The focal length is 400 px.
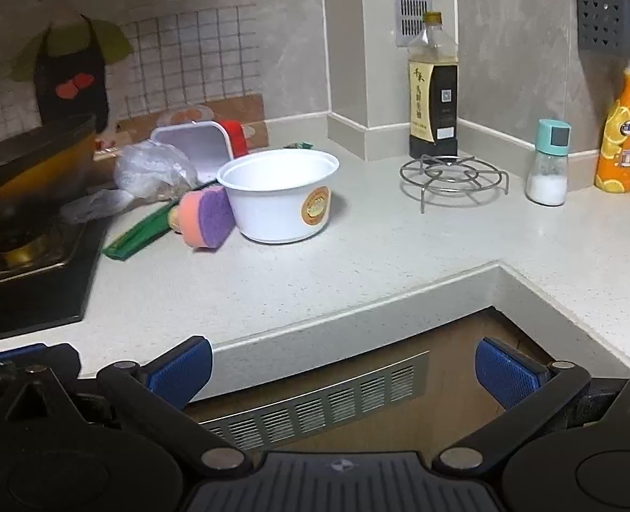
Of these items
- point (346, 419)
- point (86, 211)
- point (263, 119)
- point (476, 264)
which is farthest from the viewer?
point (263, 119)

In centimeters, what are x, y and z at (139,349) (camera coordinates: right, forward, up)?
(-15.8, 33.2, -8.4)

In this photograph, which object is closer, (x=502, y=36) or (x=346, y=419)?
(x=346, y=419)

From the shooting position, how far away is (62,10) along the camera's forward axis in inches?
22.52

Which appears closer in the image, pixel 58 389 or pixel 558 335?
pixel 58 389

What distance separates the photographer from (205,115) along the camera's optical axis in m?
0.780

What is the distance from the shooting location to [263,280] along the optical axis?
41.4 centimetres

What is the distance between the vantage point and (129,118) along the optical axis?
730 millimetres

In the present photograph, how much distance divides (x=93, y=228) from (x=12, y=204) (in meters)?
0.176

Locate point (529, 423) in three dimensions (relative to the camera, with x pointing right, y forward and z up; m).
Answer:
(0.039, 0.062, -0.031)

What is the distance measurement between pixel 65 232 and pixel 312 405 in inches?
17.05

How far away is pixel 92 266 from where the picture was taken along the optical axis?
0.452 metres

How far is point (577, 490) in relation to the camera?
42 mm

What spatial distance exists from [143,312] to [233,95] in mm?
557

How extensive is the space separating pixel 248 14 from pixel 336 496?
84.9 centimetres

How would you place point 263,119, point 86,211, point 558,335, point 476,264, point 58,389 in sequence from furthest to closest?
point 263,119, point 86,211, point 476,264, point 558,335, point 58,389

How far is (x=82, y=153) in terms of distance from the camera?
1.502 feet

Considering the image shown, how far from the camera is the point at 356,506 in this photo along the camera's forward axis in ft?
0.155

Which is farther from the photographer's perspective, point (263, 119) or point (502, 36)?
point (263, 119)

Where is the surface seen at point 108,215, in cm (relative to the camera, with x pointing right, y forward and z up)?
(-33.0, 58.3, 6.2)

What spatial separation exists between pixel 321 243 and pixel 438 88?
34.9cm

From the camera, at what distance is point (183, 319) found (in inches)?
14.48

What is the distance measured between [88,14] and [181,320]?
0.660m
